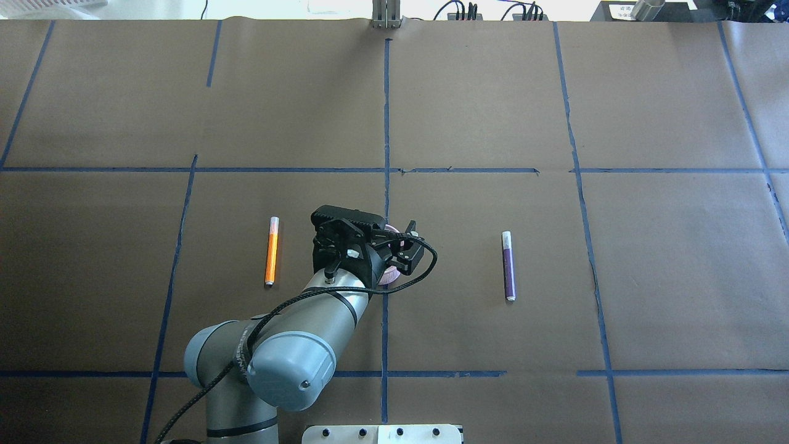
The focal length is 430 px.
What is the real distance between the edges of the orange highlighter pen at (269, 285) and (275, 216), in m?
0.137
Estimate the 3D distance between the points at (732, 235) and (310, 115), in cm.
89.7
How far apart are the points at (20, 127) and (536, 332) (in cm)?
114.6
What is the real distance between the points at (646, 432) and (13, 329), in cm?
111.8
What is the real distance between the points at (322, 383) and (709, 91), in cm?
106.1
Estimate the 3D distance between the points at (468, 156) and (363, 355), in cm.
45.2
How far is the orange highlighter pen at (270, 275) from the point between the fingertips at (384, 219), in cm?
27.6
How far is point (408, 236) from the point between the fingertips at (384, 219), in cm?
7.1
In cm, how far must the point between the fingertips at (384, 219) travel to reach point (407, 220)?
18.8
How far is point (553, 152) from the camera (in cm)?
91.8
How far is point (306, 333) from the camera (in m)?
0.425
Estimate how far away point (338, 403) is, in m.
0.737
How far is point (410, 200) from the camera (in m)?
0.875
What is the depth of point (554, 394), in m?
0.747
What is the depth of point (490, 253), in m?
0.835
